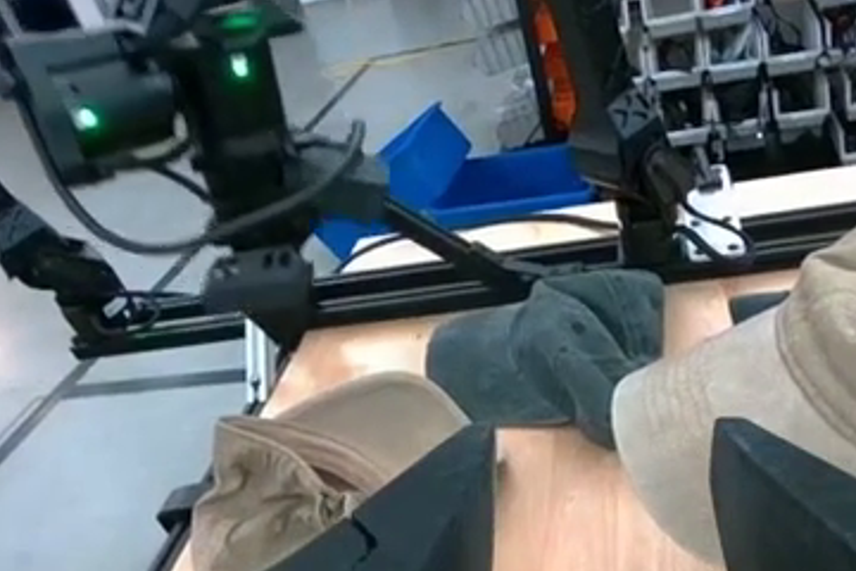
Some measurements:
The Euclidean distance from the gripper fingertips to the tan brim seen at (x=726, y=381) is 0.19 meters.
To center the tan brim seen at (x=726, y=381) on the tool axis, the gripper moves 0.06 meters to the right and 0.07 meters down.
